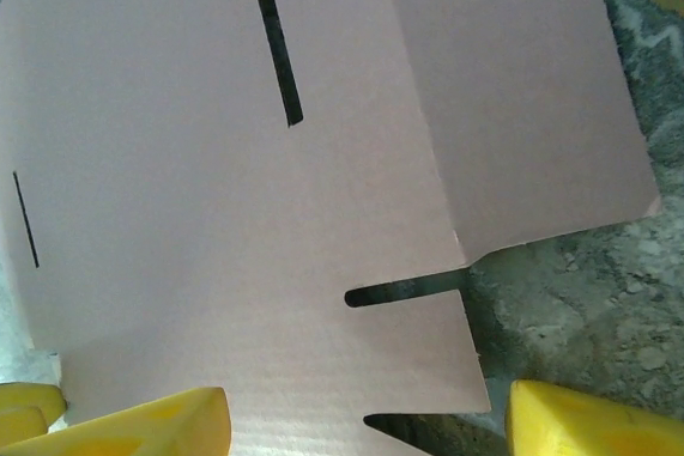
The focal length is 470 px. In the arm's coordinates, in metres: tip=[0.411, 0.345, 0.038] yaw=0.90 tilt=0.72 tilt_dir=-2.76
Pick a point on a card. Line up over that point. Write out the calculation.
Card: at (221, 183)
Going straight down, the gripper lands at: (416, 376)
Offset right in the picture ≈ -0.065 m
Offset up in the picture ≈ 0.044 m
Picture right, in the arm's axes = (cos(yaw), sin(yaw)) = (cos(0.90), sin(0.90)) = (0.622, 0.783)
Picture up, in the arm's axes = (-sin(yaw), cos(yaw)) = (-0.783, 0.622)
Move = offset right × picture right + offset up × picture up = -0.065 × (0.622, 0.783) + 0.044 × (-0.783, 0.622) = (-0.075, -0.024) m
Target = tip + move = (0.411, 0.345) + (-0.075, -0.024) = (0.336, 0.321) m
Length of the move = √((-0.075)² + (-0.024)²) = 0.079 m
Lined up before the move (within 0.02 m)? 0.079 ≥ 0.02, so no
